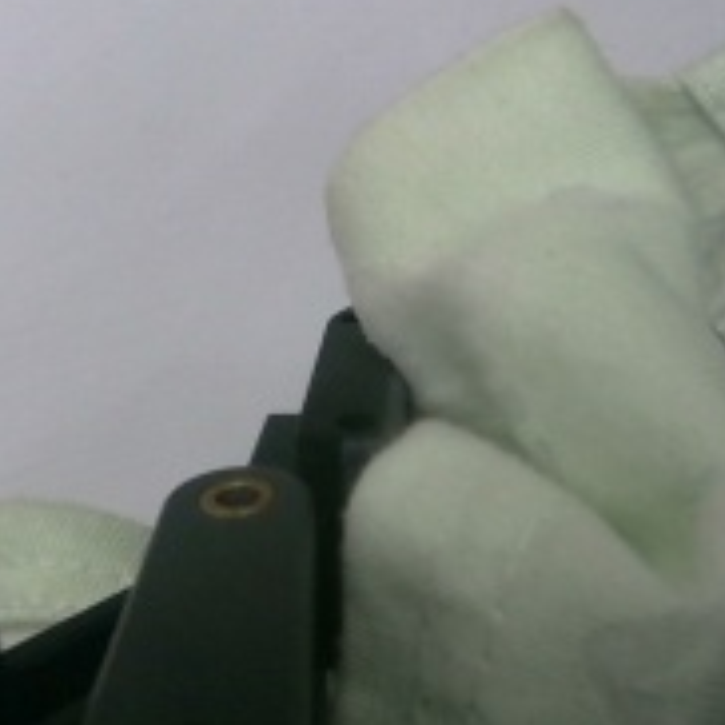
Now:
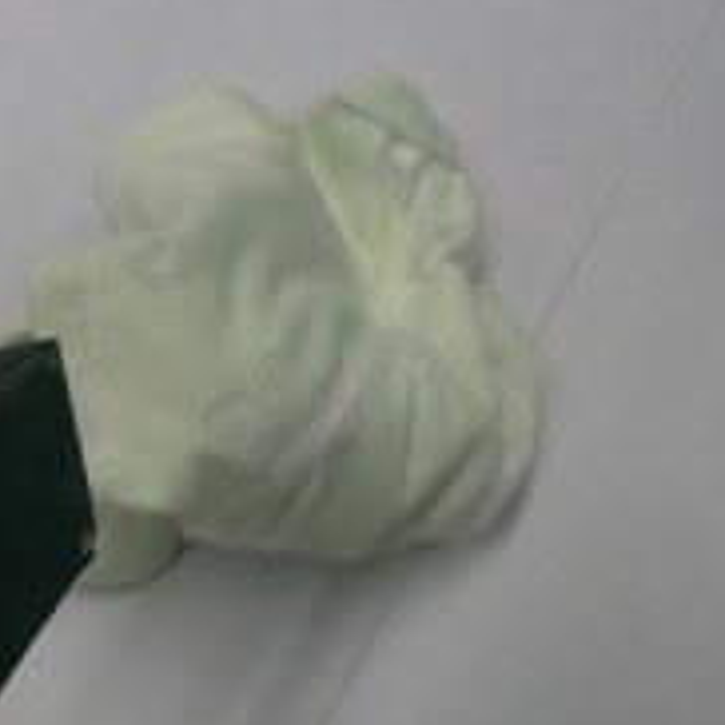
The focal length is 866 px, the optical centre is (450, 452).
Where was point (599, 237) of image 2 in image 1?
out of view
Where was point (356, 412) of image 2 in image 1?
hidden
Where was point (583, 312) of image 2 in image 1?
out of view
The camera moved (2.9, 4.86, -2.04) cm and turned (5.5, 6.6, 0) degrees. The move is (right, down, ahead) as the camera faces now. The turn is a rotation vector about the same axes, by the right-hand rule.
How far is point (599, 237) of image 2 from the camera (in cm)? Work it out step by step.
Match in image 1: out of view, so can't triangulate
Estimated depth ~ 22.2 cm
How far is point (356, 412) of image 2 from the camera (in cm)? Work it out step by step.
Match in image 1: hidden, so can't triangulate
Estimated depth ~ 14.6 cm
